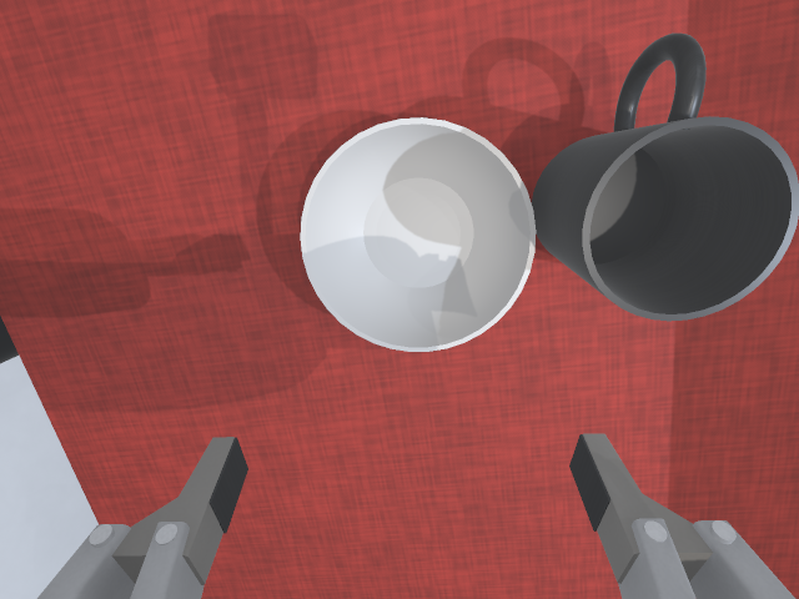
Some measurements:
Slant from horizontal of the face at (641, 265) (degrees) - 90°
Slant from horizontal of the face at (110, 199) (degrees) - 0°
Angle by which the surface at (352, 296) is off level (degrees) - 54°
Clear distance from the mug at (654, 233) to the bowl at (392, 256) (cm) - 0.6 cm
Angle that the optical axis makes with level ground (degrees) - 71°
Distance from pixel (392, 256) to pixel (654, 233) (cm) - 16.1 cm
